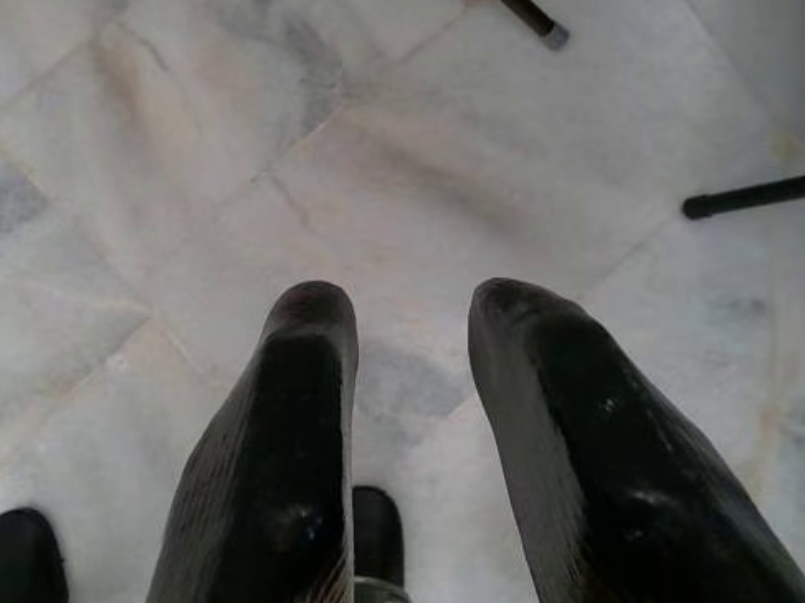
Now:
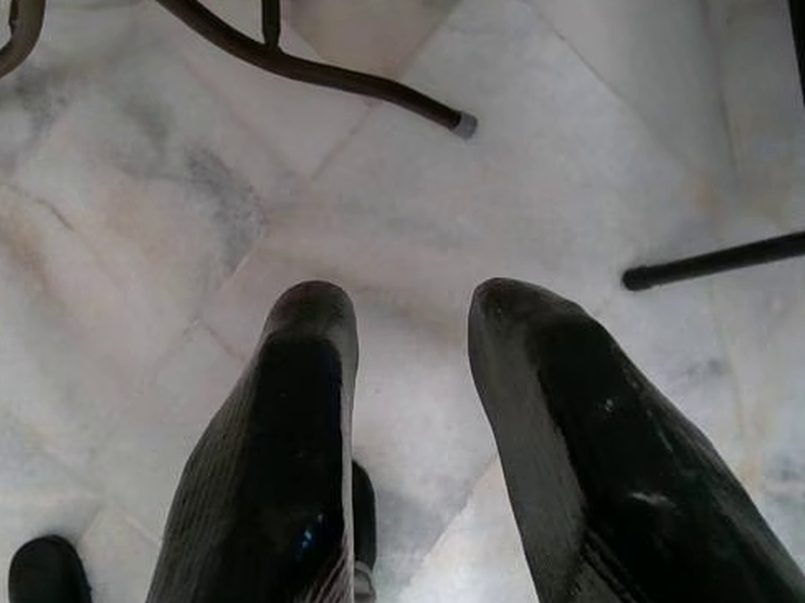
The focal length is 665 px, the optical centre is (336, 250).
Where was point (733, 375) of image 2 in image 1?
[773, 316]
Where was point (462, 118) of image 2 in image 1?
[554, 28]
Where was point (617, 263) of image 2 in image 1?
[680, 191]
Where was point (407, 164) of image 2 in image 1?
[492, 64]
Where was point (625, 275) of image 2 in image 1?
[686, 202]
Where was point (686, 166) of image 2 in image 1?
[769, 114]
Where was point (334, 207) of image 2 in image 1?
[415, 91]
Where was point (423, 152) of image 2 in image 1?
[510, 56]
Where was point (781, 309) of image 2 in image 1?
out of view
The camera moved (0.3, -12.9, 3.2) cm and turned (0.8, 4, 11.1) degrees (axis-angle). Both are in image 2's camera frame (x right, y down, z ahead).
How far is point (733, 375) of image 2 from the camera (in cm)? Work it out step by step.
In image 1: (773, 316)
Lens distortion: small
Corrected for the turn = (773, 316) rotated by (-0.8, -4, -11.1) degrees = (715, 245)
Parallax in y = 245 - 375 = -130 px
Pixels from centre = 245 - 250 = -5 px
Depth = (focal length * move down - pixels from centre * move ahead) / parallax = (665 * (-12.9) - (-5) * 3.2) / (-130) = (-8578.5 - (-16)) / (-130) = -8562.5 / (-130) = 65.9 cm
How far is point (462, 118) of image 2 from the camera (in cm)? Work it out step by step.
In image 1: (554, 28)
Lens distortion: small
Corrected for the turn = (554, 28) rotated by (-0.8, -4, -11.1) degrees = (459, 10)
Parallax in y = 10 - 118 = -108 px
Pixels from centre = 10 - 250 = -240 px
Depth = (focal length * move down - pixels from centre * move ahead) / parallax = (665 * (-12.9) - (-240) * 3.2) / (-108) = (-8578.5 - (-768)) / (-108) = -7810.5 / (-108) = 72.3 cm
